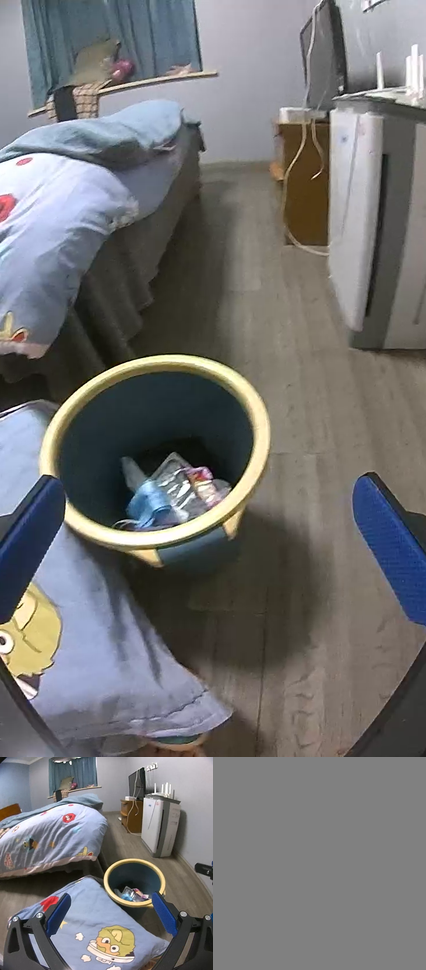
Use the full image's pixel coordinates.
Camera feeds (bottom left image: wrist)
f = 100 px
The picture puts the bin located at <107, 878> at a depth of 41.6 cm.
Relative to the camera, the bed located at <46, 836> sits at a depth of 50.1 cm.
The distance between the lens and the point at <93, 848> is 42.2 cm.
In the comparison between the white air purifier located at <160, 829> and the wood floor located at <128, 848>, the closer to the camera is the white air purifier.
